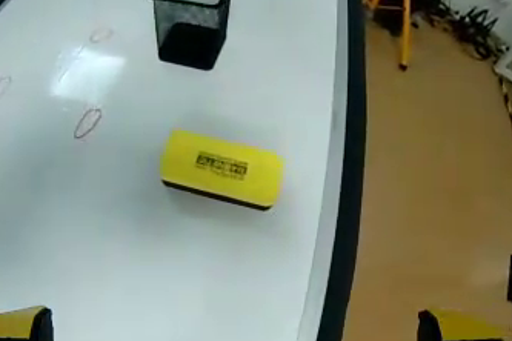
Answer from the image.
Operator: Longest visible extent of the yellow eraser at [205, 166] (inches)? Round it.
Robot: about 4in
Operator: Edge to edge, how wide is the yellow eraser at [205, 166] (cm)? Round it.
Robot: about 5cm
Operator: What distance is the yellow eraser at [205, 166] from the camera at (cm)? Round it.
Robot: about 29cm
